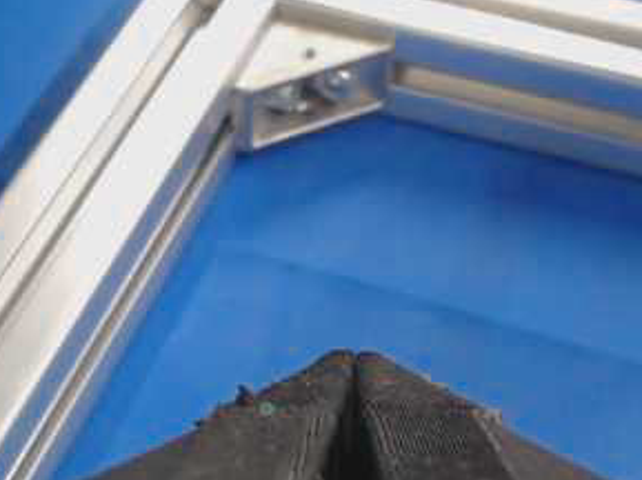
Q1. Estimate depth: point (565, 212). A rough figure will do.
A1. 32 cm from the camera.

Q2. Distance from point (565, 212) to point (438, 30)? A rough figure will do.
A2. Looks like 5 cm.

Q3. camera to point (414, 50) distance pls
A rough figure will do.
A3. The camera is 33 cm from point (414, 50).

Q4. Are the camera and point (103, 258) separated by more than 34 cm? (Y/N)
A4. N.

